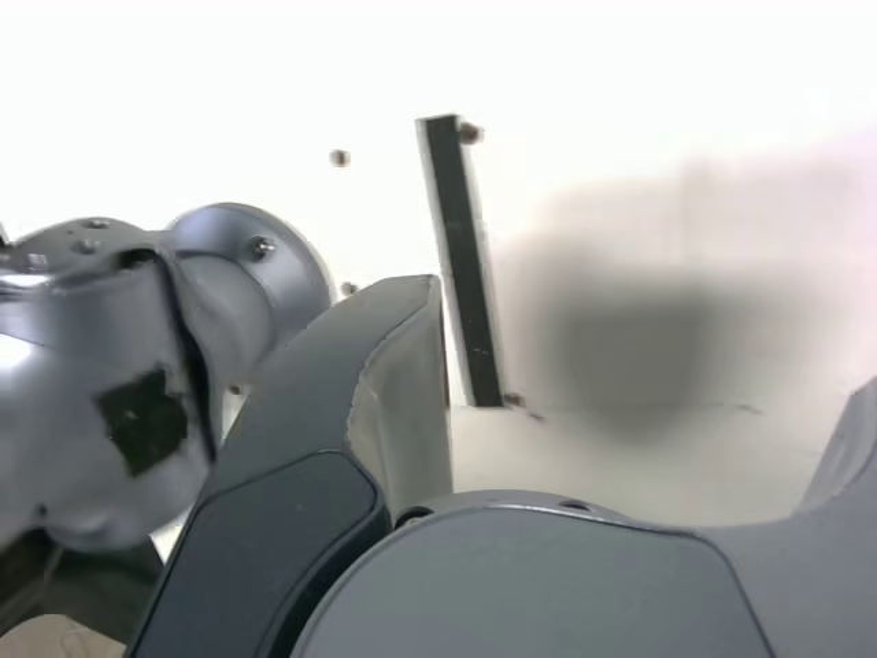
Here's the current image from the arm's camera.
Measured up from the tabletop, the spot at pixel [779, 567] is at 19.8 cm.
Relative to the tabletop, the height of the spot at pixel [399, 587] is 20.7 cm.
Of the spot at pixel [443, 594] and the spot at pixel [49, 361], the spot at pixel [443, 594] is higher.
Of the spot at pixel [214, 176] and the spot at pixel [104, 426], the spot at pixel [214, 176] is lower.
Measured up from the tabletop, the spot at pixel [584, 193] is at 0.0 cm.
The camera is 24.3 cm above the tabletop.
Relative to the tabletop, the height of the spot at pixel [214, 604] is 21.1 cm.
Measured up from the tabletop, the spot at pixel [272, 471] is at 19.3 cm.
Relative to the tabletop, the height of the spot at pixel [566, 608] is 20.6 cm.
